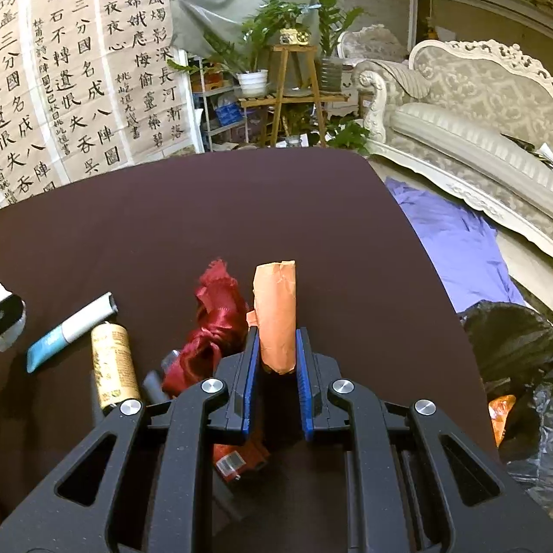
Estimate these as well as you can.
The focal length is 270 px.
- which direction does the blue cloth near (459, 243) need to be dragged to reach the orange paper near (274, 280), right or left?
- Left.
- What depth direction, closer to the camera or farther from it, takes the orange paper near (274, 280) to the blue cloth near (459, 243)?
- Farther.
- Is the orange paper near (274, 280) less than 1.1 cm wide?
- No.
